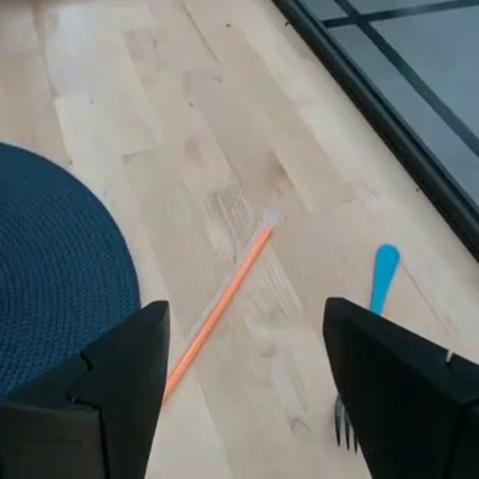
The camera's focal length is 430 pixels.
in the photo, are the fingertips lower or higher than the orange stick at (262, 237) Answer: lower
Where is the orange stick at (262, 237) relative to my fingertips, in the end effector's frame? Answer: 3.8 centimetres to the right; 6.8 centimetres down; 24.4 centimetres forward
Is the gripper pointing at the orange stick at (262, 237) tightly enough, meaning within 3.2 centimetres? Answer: no
